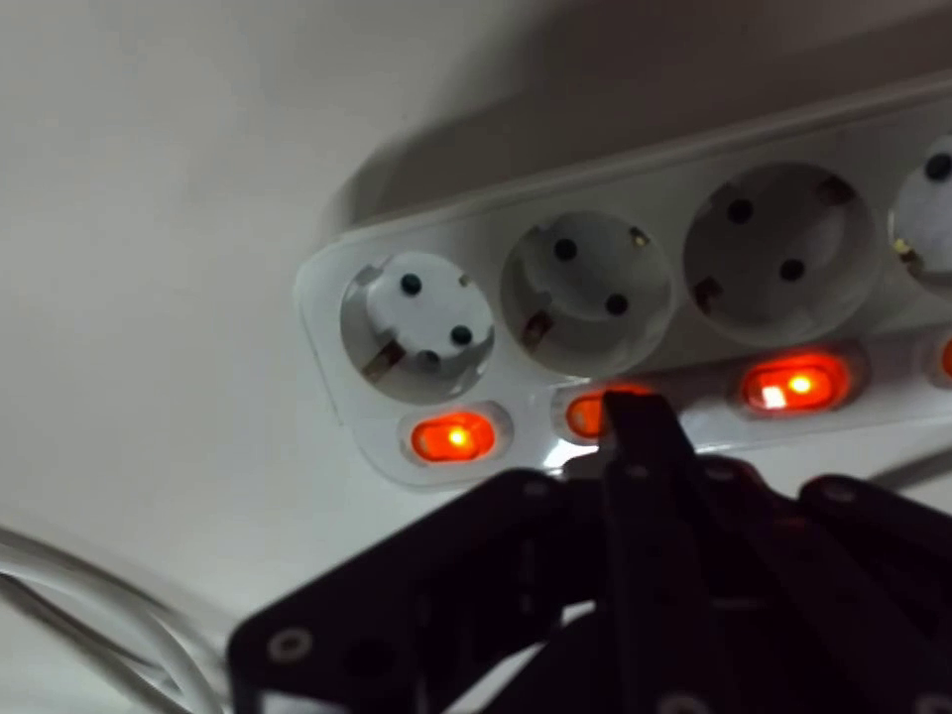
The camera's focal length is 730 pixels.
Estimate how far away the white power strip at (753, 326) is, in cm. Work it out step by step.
Physical span: about 7.3 cm
Opposite edges: (709, 136), (779, 438)
Span in pixels = sqrt((779 - 709)^2 + (438 - 136)^2) = 310 px
Depth = focal length * physical span / span in pixels = 730 * 7.3 / 310 = 17.2 cm
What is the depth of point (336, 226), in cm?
21.5
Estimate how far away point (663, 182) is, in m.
0.156
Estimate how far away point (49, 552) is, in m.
0.272
